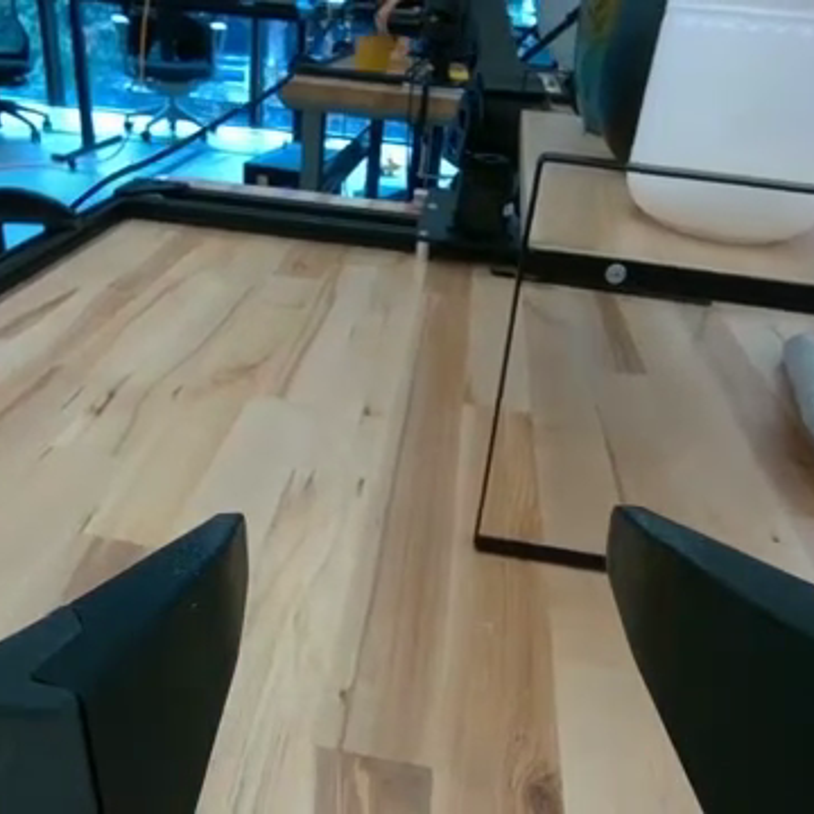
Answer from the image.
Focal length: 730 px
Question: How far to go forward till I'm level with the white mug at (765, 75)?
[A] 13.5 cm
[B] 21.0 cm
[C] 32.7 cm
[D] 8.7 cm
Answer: B

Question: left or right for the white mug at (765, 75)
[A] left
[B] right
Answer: B

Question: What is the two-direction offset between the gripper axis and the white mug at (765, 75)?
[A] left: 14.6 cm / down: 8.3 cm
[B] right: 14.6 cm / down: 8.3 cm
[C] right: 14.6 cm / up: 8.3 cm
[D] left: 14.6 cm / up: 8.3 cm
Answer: C

